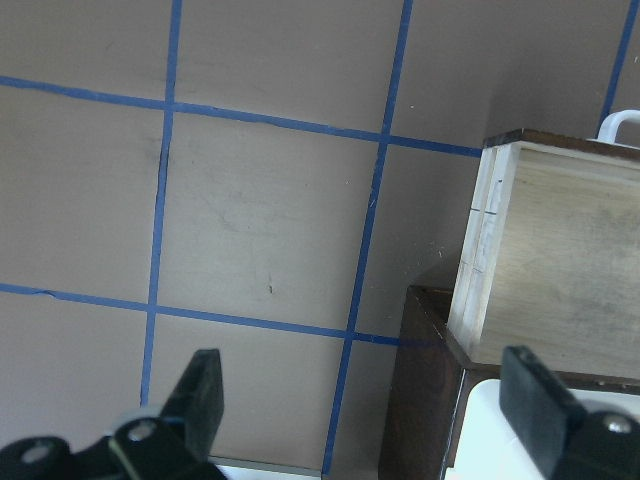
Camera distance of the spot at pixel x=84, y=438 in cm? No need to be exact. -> Roughly 59 cm
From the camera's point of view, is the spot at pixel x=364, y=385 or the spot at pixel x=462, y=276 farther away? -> The spot at pixel x=364, y=385
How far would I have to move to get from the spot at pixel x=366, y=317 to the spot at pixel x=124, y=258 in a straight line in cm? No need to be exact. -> Roughly 29 cm
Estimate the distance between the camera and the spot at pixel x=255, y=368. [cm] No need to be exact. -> Roughly 57 cm
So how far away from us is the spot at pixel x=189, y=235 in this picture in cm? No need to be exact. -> Roughly 54 cm
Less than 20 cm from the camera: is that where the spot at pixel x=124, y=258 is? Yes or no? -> No
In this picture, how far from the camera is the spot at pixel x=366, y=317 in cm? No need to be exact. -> Roughly 56 cm
